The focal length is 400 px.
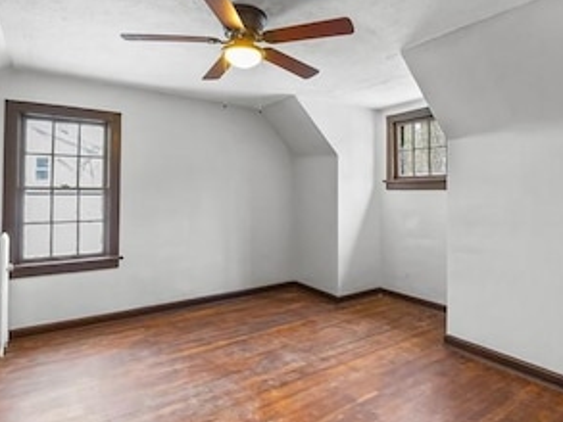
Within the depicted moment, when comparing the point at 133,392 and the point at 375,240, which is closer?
the point at 133,392

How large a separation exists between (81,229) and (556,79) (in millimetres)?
4101

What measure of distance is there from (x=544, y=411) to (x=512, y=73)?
208 cm

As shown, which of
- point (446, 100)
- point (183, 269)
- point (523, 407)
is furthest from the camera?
point (183, 269)

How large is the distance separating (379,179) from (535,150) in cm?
228

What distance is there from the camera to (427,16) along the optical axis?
2237 millimetres

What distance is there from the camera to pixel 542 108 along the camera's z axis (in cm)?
253

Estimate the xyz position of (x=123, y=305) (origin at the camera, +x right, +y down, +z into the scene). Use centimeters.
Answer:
(-155, 91, 413)

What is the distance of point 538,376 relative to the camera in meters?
2.73

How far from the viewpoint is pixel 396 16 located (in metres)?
2.26

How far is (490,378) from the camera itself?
2784 mm

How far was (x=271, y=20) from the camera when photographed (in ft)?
7.66

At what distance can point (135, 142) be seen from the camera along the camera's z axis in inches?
160

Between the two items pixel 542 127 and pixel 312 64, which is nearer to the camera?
pixel 542 127

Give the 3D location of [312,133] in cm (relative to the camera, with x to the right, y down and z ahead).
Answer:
(38, -93, 451)

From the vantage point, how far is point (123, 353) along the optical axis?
3.27 metres

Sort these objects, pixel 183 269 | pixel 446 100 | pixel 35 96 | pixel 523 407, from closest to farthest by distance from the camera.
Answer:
1. pixel 523 407
2. pixel 446 100
3. pixel 35 96
4. pixel 183 269

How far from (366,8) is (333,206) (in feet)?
8.98

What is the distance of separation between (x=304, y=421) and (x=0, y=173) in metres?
3.12

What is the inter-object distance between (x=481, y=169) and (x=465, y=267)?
0.80 meters

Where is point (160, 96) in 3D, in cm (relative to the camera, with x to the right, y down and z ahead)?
(-125, -123, 418)

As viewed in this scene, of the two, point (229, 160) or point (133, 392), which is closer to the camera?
point (133, 392)

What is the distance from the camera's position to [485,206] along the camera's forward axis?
3.06 meters
